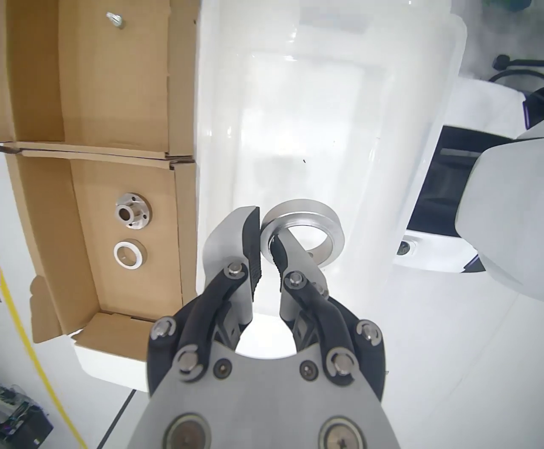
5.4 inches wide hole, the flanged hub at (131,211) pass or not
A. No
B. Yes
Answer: B
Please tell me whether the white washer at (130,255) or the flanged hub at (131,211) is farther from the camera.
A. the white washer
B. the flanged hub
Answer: A
